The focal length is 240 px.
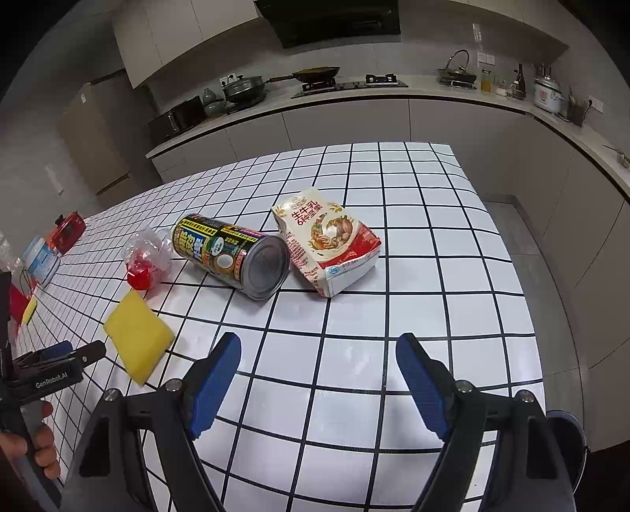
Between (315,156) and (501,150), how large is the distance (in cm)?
154.6

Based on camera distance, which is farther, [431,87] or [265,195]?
[431,87]

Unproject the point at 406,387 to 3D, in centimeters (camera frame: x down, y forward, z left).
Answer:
(7.4, 13.5, -5.7)

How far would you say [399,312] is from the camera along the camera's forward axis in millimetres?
170

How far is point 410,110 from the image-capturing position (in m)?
1.109

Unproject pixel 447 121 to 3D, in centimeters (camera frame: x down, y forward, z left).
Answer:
(-90.1, 109.0, -78.3)

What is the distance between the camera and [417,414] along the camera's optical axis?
4.76 inches

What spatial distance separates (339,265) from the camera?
0.171 meters

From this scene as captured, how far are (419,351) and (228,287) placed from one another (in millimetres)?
183

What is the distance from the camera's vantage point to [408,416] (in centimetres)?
12.2

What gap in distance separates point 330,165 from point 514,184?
1.752m

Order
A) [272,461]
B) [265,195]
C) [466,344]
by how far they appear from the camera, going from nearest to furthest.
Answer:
[272,461], [466,344], [265,195]

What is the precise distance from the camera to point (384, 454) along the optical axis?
0.358 ft

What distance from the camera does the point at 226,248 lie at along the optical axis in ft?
0.595

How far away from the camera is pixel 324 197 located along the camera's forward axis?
22.3cm

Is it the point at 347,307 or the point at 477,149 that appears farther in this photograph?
the point at 477,149

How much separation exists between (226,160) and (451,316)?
1855mm
